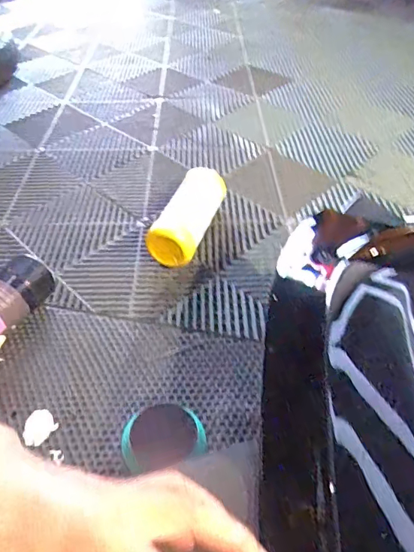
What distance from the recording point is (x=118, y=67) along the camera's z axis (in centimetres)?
137.9

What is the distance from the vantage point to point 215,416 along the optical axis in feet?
1.93

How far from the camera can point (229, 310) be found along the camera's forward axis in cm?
70.1

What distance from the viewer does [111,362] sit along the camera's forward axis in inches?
25.24

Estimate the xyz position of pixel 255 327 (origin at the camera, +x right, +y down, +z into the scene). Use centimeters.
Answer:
(7.0, 7.3, 67.5)

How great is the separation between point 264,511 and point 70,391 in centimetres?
27.4

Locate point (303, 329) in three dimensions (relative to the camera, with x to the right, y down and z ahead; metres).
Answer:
(0.133, 0.072, 0.652)

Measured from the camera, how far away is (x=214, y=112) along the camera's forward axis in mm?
1139

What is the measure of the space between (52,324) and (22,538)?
45.8 cm

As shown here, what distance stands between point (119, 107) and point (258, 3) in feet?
3.58

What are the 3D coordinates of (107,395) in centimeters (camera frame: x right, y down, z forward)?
(-13.1, 15.4, 60.8)

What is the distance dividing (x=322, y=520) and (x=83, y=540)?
0.34 m

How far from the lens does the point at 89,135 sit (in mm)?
1095

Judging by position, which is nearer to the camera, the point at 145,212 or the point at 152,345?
the point at 152,345

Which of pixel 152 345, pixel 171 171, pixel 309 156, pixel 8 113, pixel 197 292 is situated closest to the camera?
pixel 152 345

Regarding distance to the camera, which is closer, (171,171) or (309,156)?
(171,171)

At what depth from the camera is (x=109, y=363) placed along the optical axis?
64.0 cm

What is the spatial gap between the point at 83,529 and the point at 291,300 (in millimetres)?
499

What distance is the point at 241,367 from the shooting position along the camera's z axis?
0.63 m

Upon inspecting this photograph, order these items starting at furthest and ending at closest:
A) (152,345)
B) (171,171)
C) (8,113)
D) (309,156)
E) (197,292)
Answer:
(8,113) > (309,156) > (171,171) > (197,292) > (152,345)

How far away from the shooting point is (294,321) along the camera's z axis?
66.3cm

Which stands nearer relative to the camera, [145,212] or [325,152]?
[145,212]

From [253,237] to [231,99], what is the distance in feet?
1.88
